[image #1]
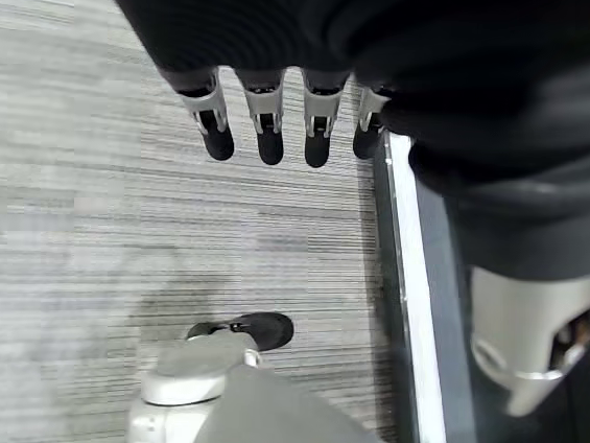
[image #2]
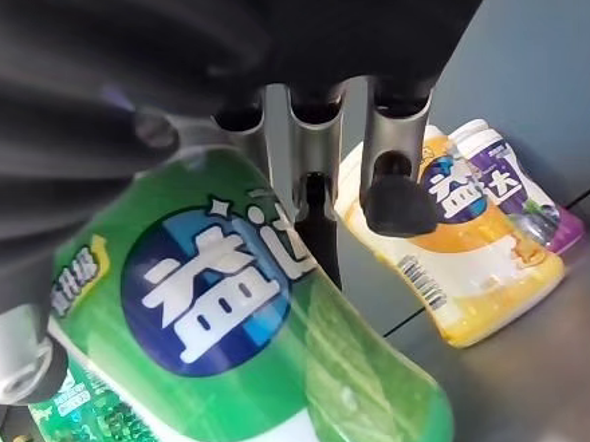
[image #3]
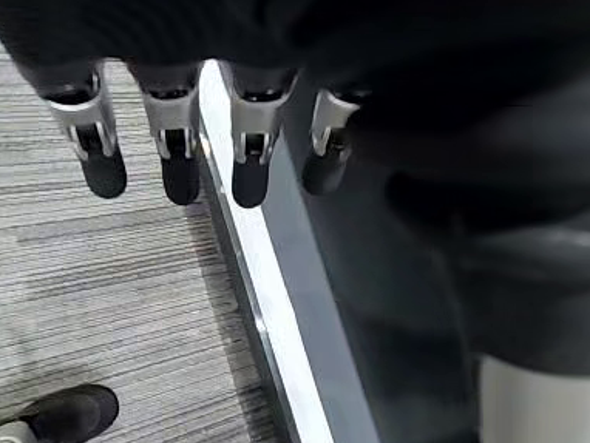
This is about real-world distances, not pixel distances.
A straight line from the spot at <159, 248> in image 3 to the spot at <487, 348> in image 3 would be 0.631 m long.
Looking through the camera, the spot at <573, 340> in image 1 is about 0.074 m away.
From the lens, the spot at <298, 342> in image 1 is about 0.608 m away.
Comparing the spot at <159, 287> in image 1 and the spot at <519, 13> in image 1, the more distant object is the spot at <159, 287> in image 1.
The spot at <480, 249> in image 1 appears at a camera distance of 0.068 m.
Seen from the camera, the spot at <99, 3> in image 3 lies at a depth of 0.071 m.
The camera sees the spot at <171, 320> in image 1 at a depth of 0.570 m.
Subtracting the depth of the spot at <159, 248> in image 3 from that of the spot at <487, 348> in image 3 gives -0.593 m.
